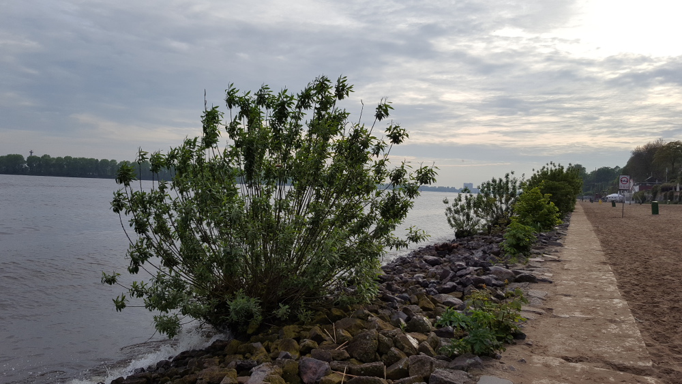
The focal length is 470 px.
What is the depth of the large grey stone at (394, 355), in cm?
427.3
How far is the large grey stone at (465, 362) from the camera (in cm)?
404.7
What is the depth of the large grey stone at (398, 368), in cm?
399.3
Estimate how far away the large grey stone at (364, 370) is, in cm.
404.3
